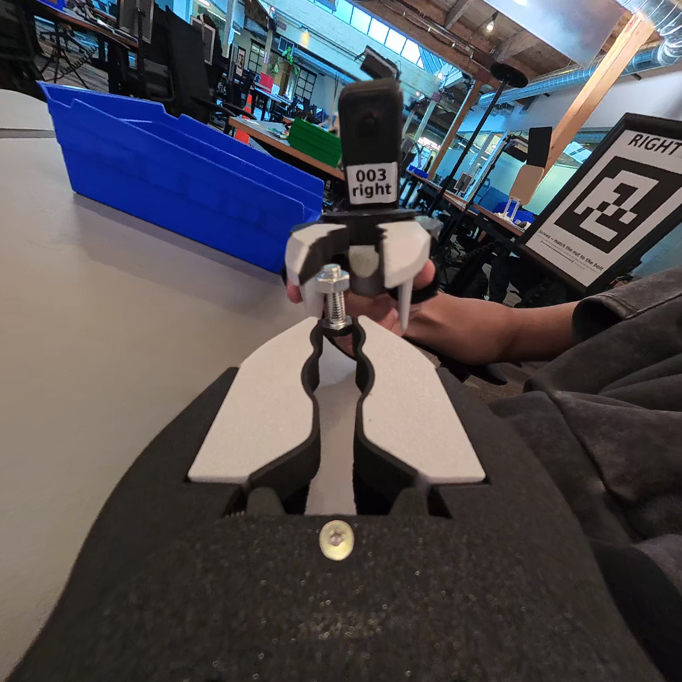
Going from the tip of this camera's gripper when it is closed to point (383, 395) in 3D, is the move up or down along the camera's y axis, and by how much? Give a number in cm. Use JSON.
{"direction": "down", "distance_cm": 2.6}

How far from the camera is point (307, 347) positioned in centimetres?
10.4

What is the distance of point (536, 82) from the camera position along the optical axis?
4.62 metres

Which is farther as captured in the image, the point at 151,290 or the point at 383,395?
the point at 151,290

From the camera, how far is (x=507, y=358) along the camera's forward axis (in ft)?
1.34

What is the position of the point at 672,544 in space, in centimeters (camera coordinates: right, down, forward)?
(17.9, 11.0, 15.5)

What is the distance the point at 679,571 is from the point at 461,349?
28.0cm

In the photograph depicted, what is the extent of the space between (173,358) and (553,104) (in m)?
6.79

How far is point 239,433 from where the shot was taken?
0.07 metres

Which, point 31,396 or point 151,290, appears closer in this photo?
point 31,396

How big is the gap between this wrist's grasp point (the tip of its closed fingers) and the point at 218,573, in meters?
0.11

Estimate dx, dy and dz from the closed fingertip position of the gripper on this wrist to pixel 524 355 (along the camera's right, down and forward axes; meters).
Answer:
(0.255, 0.029, 0.252)

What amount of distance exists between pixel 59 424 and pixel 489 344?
0.43m

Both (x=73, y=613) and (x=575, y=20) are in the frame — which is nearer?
(x=73, y=613)

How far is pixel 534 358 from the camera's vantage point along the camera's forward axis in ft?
1.29

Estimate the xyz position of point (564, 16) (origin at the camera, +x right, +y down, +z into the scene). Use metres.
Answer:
(2.252, -3.273, 2.886)

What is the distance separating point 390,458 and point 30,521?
0.563 feet

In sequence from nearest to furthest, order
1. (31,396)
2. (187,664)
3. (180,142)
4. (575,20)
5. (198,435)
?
(187,664) < (198,435) < (31,396) < (180,142) < (575,20)

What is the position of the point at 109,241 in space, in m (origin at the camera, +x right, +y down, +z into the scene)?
(-0.246, -0.106, 0.304)

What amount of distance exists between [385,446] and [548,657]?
0.128 ft

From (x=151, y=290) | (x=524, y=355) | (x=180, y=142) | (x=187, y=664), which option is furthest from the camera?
(x=180, y=142)

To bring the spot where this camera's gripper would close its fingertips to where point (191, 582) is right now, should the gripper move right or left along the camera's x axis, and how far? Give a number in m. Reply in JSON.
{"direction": "left", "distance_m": 0.022}

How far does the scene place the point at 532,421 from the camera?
0.25 m

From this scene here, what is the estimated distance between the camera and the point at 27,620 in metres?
0.11

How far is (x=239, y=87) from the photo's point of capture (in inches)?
170.60

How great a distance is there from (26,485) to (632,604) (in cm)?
31.4

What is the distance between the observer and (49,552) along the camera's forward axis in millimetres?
124
